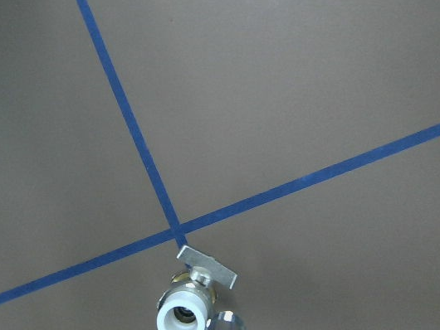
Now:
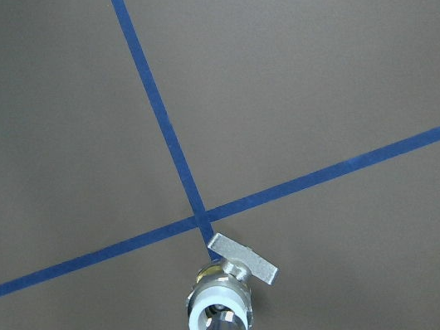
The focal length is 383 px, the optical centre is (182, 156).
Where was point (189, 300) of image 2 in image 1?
[159, 303]
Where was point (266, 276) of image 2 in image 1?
[227, 281]
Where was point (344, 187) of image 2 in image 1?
[300, 201]
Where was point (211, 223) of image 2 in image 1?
[185, 235]
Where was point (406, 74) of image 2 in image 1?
[351, 100]
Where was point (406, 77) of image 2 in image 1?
[351, 103]
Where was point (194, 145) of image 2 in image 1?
[169, 166]
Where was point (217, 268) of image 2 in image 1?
[187, 274]
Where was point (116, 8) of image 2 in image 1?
[98, 47]
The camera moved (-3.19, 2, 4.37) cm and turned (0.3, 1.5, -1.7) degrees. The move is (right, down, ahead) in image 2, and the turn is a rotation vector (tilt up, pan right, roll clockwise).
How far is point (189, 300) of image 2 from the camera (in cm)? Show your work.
Same point in image 1: (159, 303)
Lens distortion: small
Corrected for the turn = (159, 303) rotated by (-0.3, -1.5, 1.7) degrees = (144, 305)
Shift in x = 144 − 189 = -45 px
Pixels from centre = 144 − 182 = -38 px
Depth = (focal length × move right − pixels from centre × move ahead) / shift = (383 × (-3.19) − (-38) × 4.37) / (-45) = (-1221.77 − (-166.06)) / (-45) = -1055.71 / (-45) = 23.5 cm
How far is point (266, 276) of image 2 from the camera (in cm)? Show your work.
Same point in image 1: (227, 281)
Lens distortion: small
Corrected for the turn = (227, 281) rotated by (-0.3, -1.5, 1.7) degrees = (213, 284)
Shift in x = 213 − 266 = -53 px
Pixels from centre = 213 − 182 = 31 px
Depth = (focal length × move right − pixels from centre × move ahead) / shift = (383 × (-3.19) − 31 × 4.37) / (-53) = (-1221.77 − 135.47) / (-53) = -1357.24 / (-53) = 25.6 cm
